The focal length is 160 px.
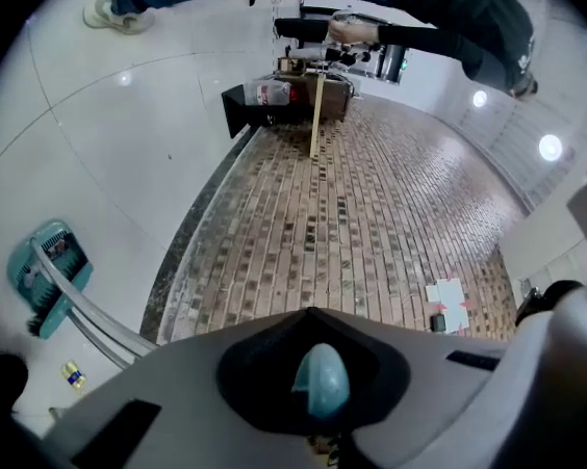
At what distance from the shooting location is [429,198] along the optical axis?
3.170 feet

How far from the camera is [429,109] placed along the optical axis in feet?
10.666

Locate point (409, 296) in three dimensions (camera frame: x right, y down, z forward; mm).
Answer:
(537, 297, 595)

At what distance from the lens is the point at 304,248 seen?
29.18 inches

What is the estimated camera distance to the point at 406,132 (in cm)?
176.2

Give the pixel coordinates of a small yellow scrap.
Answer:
(73,374)

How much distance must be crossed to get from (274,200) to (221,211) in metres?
0.311

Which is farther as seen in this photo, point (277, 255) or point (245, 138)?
point (245, 138)

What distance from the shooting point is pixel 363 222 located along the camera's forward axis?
82.8 cm

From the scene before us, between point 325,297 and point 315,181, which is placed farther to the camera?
point 315,181

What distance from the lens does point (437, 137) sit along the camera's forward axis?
1.928 metres

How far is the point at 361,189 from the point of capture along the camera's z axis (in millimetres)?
975

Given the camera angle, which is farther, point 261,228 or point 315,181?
point 315,181

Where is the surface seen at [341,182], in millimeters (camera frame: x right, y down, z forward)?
(327, -358, 1010)

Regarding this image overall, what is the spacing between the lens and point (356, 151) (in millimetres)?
1266

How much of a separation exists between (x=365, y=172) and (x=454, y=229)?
0.800 m

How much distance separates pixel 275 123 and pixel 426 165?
1.711 meters

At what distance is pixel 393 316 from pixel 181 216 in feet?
3.870
